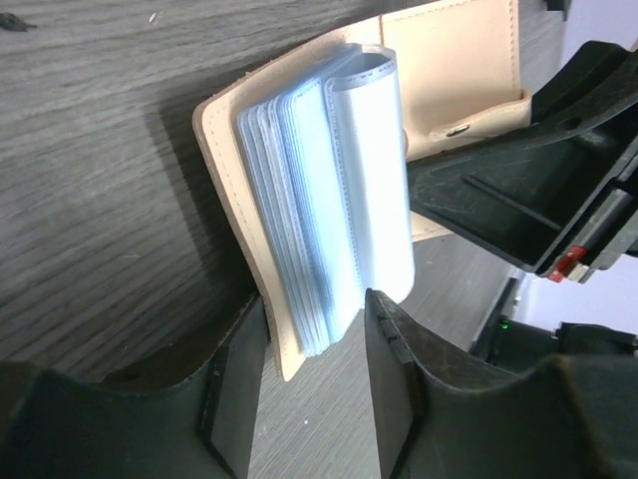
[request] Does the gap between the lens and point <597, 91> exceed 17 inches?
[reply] No.
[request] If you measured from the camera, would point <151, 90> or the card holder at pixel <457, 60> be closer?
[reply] Point <151, 90>.
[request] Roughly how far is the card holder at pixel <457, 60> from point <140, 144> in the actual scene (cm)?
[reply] 13.7 centimeters.
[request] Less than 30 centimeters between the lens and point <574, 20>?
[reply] No.
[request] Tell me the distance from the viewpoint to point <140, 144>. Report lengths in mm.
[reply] 104 millimeters.
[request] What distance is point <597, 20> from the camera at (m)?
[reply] 0.549 meters.
